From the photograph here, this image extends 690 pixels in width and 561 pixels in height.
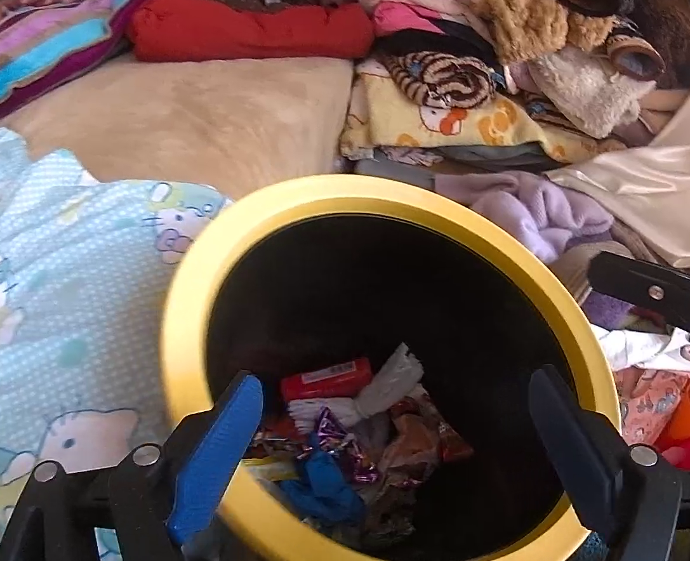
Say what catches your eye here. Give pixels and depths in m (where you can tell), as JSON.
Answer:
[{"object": "light-blue cartoon-print cloth", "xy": [11, 318]}, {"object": "red packet", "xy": [328, 378], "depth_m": 0.386}]

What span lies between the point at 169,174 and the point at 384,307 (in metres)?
0.246

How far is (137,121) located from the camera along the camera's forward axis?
430 mm

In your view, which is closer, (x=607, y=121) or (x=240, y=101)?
(x=240, y=101)

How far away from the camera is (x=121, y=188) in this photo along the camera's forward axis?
0.285m

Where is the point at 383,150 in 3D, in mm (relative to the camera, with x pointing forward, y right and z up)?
(801, 79, 277)

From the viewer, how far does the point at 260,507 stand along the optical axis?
12.1 cm

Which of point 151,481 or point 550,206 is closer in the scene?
point 151,481

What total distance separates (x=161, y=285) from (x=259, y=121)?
295mm

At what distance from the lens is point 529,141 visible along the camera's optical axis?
717mm

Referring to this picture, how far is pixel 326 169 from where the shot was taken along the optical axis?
0.728 metres

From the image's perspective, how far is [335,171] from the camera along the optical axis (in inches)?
32.52

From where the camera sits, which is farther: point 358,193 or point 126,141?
point 126,141

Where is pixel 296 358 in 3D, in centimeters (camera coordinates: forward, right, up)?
(38.4, -4.9, -7.8)

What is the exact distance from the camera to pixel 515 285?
0.285 metres

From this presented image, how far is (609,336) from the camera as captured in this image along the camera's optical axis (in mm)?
418

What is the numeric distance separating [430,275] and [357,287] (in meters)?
0.062

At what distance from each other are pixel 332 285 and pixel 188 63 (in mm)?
607
